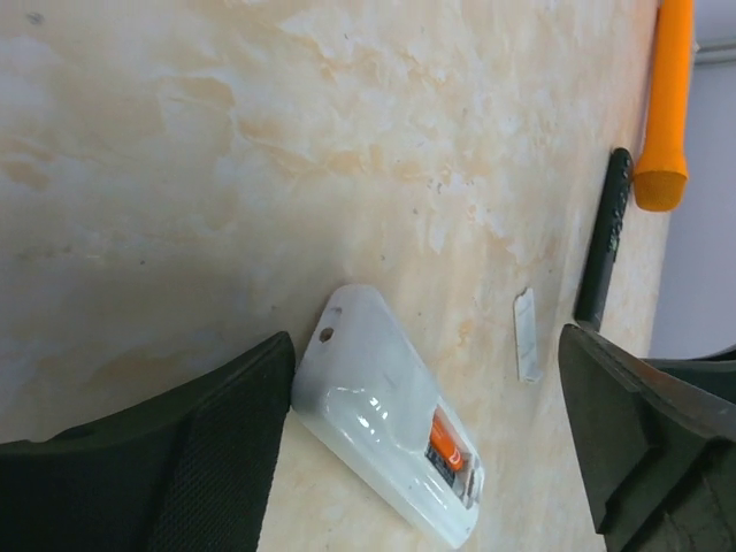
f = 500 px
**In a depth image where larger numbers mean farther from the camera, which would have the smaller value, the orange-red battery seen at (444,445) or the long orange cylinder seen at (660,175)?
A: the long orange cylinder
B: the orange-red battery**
B

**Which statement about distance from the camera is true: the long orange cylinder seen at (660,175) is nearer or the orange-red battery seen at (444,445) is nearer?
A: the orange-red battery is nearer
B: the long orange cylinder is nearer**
A

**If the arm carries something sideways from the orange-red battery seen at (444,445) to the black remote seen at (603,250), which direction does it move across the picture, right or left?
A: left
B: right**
B

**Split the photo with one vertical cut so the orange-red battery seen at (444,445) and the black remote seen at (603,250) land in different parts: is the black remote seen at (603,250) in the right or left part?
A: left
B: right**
B

